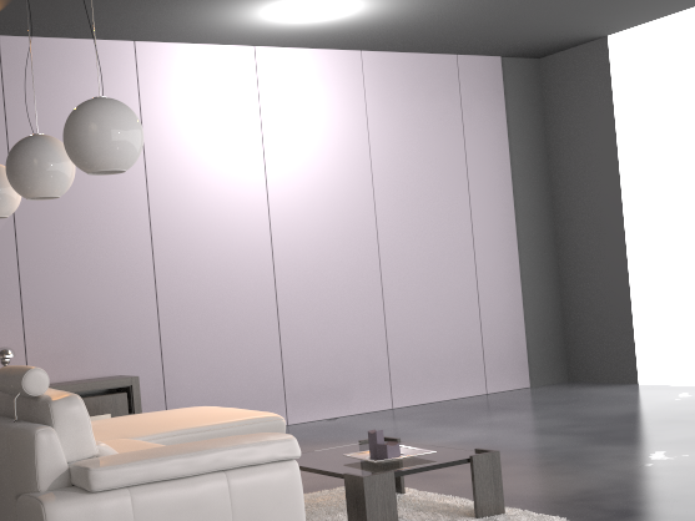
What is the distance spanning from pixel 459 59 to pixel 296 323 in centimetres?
286

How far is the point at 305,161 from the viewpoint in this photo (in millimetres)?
8896

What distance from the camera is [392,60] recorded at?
9.41m

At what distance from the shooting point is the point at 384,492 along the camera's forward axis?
174 inches

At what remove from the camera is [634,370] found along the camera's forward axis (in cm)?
953

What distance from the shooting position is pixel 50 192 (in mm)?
4906

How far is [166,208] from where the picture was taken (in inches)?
324

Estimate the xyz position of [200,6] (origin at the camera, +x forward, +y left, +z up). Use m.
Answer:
(7.42, 0.99, 1.70)

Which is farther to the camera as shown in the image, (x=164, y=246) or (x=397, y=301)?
(x=397, y=301)

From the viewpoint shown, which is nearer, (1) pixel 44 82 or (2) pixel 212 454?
(2) pixel 212 454

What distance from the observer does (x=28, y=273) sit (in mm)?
7659

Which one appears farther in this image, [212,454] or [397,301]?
[397,301]

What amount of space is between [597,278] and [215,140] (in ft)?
12.0

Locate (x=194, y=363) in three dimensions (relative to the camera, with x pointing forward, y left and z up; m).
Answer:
(8.27, 1.15, -0.77)

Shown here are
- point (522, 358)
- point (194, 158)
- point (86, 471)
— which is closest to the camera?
point (86, 471)

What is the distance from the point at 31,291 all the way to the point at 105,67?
172 centimetres

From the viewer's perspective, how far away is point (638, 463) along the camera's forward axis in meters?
5.74

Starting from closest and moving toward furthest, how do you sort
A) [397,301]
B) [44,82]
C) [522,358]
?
[44,82]
[397,301]
[522,358]

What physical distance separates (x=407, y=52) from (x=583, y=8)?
164 centimetres

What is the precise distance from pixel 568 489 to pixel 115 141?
2.67 meters

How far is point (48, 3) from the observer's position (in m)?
6.99

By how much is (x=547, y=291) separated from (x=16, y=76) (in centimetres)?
507

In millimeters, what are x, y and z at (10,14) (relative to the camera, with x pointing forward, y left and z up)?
(7165, 2187, 1599)
